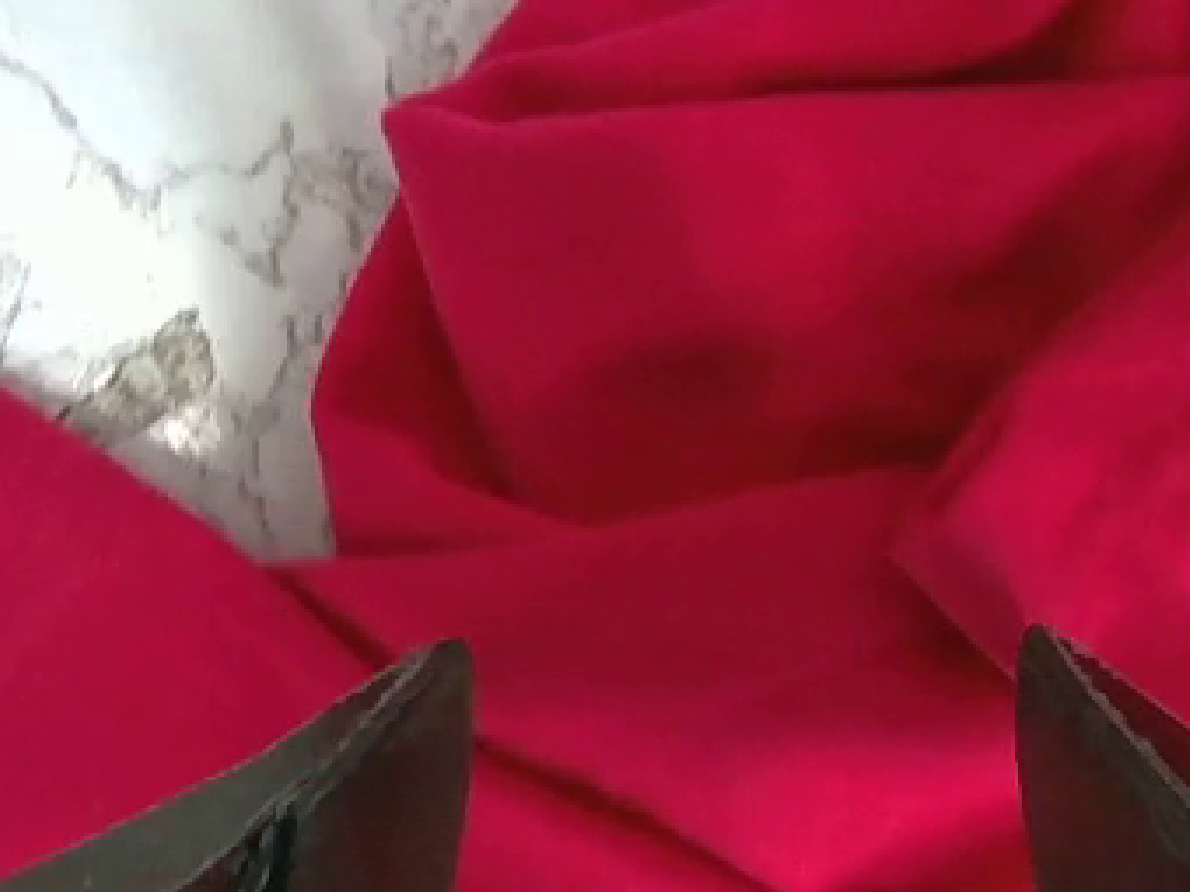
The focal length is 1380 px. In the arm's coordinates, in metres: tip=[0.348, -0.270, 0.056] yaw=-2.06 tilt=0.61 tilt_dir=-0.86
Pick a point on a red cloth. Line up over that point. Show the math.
Red cloth: pixel (1072, 166)
Going straight down, the gripper lands at: (720, 639)
Offset right in the image ≈ 0.041 m
Offset up in the image ≈ 0.052 m
Image right, in the arm's axes = (cos(yaw), sin(yaw)) = (cos(-2.06), sin(-2.06)) = (-0.470, -0.883)
Image up, in the arm's axes = (-sin(yaw), cos(yaw)) = (0.883, -0.470)
Move = offset right × image right + offset up × image up = 0.041 × (-0.470, -0.883) + 0.052 × (0.883, -0.470) = (0.027, -0.061) m
Target = tip + move = (0.348, -0.270) + (0.027, -0.061) = (0.375, -0.331) m
Length of the move = √(0.027² + (-0.061)²) = 0.067 m
Lined up before the move (within 0.02 m)? 0.067 ≥ 0.02, so no
